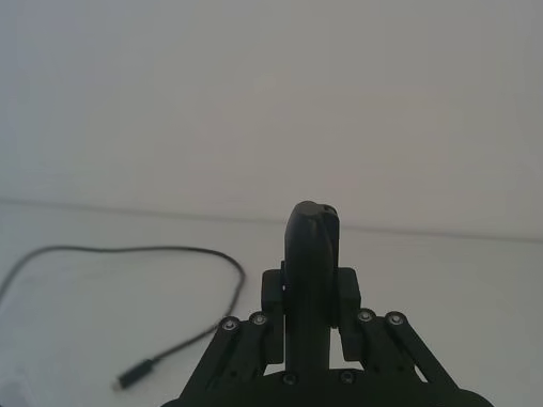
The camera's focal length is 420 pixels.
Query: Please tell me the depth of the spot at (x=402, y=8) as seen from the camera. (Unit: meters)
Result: 0.493
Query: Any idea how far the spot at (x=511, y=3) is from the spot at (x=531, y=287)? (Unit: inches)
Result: 12.7
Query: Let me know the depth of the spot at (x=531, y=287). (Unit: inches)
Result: 18.1
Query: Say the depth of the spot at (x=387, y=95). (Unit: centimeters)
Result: 54.4
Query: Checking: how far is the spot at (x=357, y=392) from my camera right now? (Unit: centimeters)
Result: 10.8
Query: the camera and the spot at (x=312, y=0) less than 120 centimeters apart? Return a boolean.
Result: true
